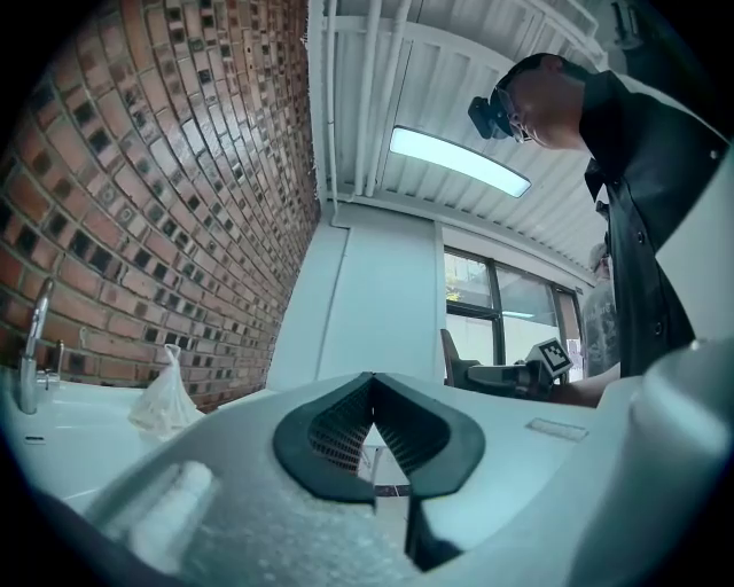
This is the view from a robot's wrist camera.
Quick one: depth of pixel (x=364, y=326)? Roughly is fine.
about 1.4 meters
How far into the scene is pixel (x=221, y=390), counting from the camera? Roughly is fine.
about 0.6 meters
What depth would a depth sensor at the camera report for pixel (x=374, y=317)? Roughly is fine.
about 1.4 meters
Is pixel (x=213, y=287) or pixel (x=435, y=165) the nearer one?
pixel (x=213, y=287)
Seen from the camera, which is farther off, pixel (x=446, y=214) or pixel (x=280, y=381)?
pixel (x=446, y=214)
